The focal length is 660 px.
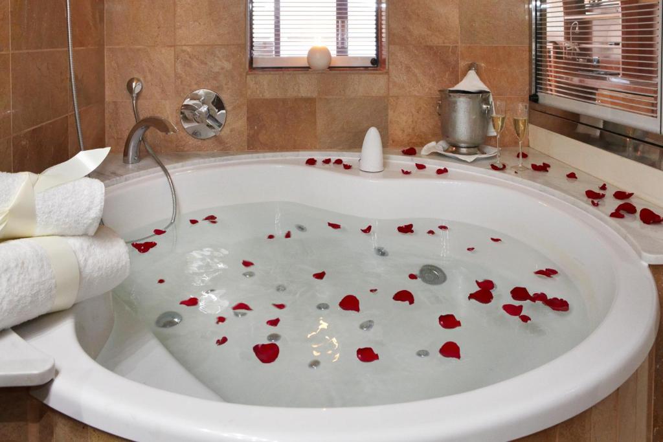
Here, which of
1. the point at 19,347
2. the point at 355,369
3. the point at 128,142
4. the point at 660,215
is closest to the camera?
the point at 19,347

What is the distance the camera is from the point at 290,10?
3.14 metres

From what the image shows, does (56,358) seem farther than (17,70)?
No

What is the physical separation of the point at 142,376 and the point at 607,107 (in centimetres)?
192

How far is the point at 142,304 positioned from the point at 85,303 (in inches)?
16.3

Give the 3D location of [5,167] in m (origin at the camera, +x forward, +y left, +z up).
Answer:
(1.88, 0.92, 0.15)

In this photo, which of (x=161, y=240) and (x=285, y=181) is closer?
(x=161, y=240)

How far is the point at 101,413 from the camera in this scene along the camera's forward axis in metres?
0.89

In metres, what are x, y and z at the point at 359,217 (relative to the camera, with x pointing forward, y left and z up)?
(2.47, -0.10, 0.01)

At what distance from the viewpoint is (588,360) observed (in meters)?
1.02

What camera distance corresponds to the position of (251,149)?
3033mm

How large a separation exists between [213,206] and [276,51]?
3.24 ft

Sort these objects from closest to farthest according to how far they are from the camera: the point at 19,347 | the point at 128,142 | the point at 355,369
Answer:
1. the point at 19,347
2. the point at 355,369
3. the point at 128,142

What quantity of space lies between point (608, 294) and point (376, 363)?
57 centimetres

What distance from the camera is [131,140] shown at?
262cm

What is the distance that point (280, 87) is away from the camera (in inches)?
118

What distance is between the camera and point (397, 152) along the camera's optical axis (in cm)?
298

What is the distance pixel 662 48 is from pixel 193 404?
1798 mm

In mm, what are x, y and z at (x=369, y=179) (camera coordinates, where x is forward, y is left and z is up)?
(2494, -142, 156)

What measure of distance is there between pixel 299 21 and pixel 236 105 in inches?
21.2

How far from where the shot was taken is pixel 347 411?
0.87m

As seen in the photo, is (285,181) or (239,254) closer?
(239,254)

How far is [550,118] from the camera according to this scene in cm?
288
